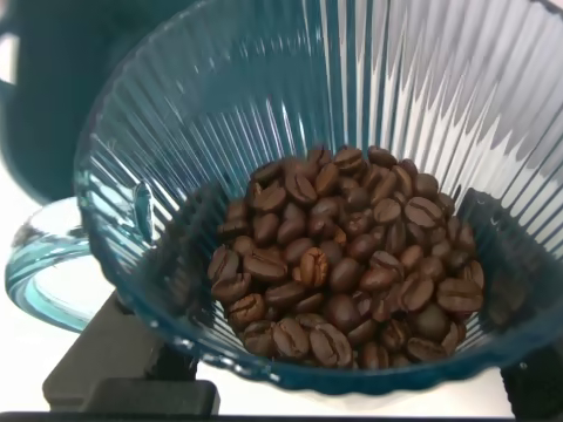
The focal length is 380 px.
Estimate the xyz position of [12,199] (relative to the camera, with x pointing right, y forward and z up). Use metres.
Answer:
(-0.194, 0.290, 0.008)

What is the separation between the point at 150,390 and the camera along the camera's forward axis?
6.8 cm

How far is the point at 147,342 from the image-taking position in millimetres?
77

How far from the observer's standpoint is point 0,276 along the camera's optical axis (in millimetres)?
275

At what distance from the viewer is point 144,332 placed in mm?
80

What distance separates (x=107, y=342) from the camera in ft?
0.253

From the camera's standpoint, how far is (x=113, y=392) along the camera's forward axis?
6.7cm

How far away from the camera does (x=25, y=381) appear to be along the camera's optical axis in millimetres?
257

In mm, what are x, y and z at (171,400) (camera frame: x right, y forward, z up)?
(-19, 67, -33)

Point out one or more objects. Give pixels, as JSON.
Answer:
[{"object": "cup", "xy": [502, 129]}, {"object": "teal bowl", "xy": [51, 106]}]

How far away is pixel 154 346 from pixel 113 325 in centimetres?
1.1

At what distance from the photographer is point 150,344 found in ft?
0.252
